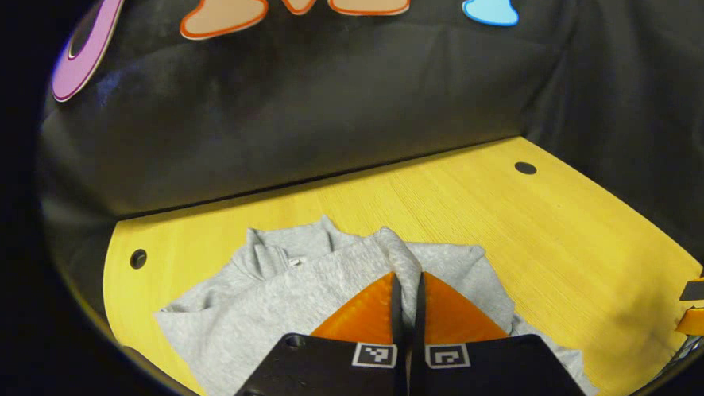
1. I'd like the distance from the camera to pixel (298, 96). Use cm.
about 33.8 cm
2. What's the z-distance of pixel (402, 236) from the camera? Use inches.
about 14.1 in
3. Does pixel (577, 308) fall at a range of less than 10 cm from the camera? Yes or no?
no
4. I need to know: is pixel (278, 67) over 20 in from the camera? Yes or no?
no
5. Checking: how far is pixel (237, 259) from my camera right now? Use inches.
about 12.2 in
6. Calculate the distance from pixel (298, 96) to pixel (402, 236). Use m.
about 0.275 m
